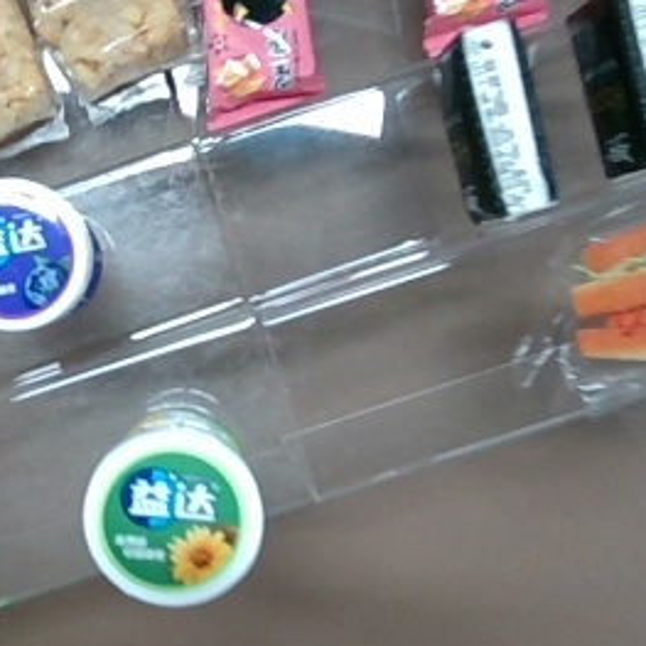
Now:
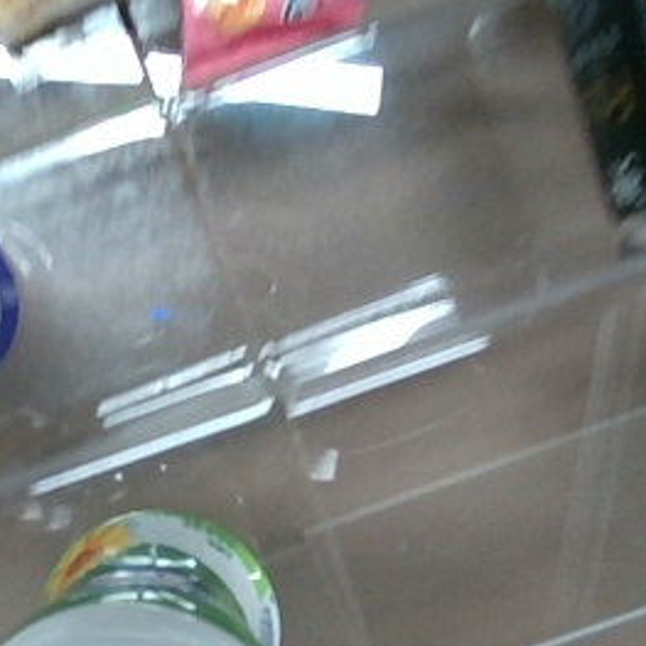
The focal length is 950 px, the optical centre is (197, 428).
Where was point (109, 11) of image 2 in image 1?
[158, 77]
